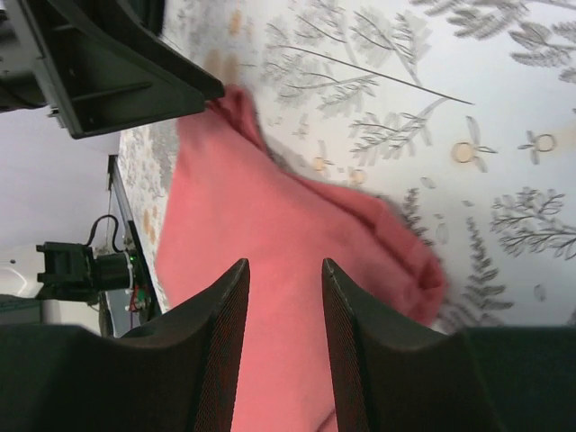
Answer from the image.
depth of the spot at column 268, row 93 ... 251 mm
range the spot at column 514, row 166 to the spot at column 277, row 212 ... 118 mm
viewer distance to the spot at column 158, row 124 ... 479 mm
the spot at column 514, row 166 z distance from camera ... 123 mm
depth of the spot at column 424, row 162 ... 152 mm
